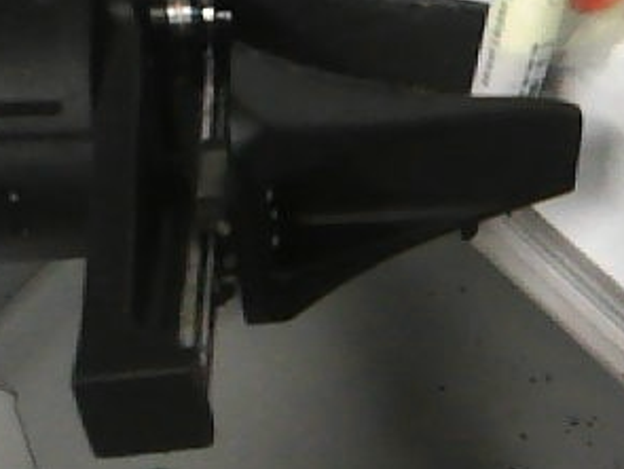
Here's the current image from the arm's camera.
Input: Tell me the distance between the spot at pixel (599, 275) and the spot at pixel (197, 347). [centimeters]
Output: Roughly 12.1 cm in a straight line.
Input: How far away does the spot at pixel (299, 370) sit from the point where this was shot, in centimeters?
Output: Estimated at 116.7 cm.
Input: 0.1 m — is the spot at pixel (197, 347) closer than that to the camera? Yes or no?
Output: No.
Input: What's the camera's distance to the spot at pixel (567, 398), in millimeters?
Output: The camera is 1010 mm from the spot at pixel (567, 398).
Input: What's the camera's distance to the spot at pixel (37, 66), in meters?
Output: 0.188 m from the camera.
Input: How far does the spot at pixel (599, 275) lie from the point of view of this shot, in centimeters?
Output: The depth is 24.7 cm.
